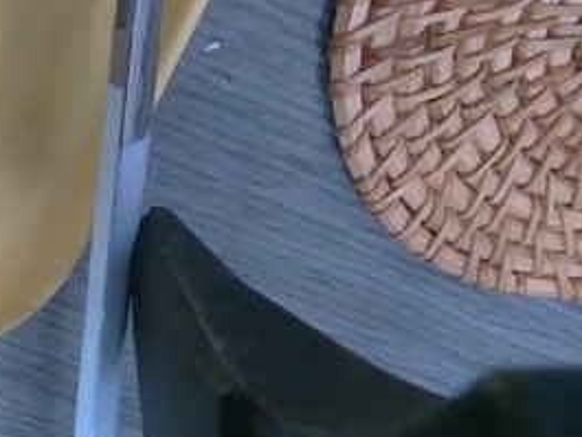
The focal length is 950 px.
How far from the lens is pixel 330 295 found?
0.189m

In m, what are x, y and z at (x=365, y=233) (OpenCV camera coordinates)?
(0.013, 0.002, 0.184)

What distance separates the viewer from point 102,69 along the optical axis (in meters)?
0.150

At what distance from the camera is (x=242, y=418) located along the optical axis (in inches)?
2.87

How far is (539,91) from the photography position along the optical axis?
170mm

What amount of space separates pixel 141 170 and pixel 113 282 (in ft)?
0.065

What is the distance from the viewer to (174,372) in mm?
93

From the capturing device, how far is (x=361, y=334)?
0.645 feet

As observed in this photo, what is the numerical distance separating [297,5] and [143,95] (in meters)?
0.037

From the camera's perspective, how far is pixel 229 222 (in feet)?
0.573

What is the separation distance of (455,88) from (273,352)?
86 millimetres

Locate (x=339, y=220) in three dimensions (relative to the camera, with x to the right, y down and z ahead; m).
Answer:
(0.008, 0.000, 0.180)

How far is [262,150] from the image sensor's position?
0.169m

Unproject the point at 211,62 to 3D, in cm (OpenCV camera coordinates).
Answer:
(-1.3, -2.6, 15.7)

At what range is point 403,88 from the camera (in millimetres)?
164

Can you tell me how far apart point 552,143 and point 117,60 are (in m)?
0.082
